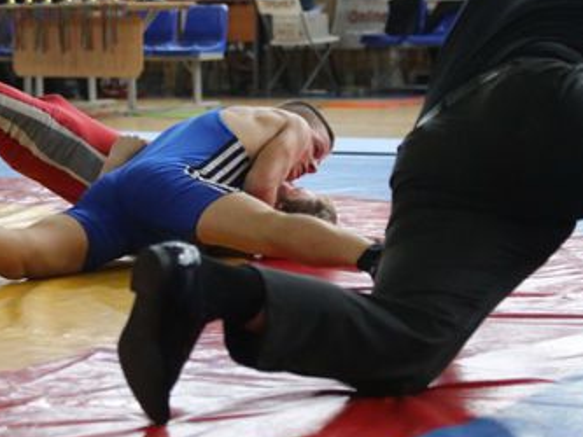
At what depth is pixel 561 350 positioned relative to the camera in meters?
2.54

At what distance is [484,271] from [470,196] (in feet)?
0.40

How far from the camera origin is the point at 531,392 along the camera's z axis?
7.39 feet

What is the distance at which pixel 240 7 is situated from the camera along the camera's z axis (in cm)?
1347

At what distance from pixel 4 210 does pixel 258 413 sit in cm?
278

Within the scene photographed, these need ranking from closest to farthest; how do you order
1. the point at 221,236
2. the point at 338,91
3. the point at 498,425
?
1. the point at 498,425
2. the point at 221,236
3. the point at 338,91

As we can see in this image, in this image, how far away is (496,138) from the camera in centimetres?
223

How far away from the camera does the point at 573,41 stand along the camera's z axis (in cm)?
232

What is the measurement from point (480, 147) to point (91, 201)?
1.44 meters

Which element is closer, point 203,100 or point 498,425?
point 498,425

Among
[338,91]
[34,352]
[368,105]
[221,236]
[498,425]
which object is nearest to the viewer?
[498,425]

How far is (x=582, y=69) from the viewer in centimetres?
226

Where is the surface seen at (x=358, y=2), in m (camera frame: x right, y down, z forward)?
(0.63, -2.04, 13.58)

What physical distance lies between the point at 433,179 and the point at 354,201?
2615 millimetres

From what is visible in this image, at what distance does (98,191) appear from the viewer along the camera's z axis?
11.2ft

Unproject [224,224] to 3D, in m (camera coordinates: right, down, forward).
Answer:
(-0.15, 0.01, 3.23)

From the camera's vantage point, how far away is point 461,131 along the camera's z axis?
2.27m

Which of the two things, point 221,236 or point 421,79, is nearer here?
point 221,236

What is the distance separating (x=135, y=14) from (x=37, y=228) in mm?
6862

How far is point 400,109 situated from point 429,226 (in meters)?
8.77

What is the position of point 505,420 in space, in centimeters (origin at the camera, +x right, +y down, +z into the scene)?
(31, 29, 210)

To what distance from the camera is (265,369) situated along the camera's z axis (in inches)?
81.3

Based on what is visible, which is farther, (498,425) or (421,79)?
(421,79)
